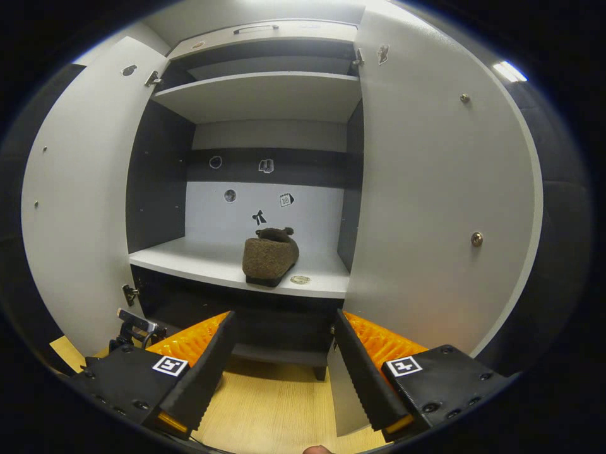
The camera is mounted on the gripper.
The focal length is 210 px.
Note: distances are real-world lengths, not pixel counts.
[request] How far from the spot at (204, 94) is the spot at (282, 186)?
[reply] 0.366 m.
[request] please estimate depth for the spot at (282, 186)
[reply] 0.570 m.
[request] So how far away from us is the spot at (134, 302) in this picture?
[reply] 0.324 m.
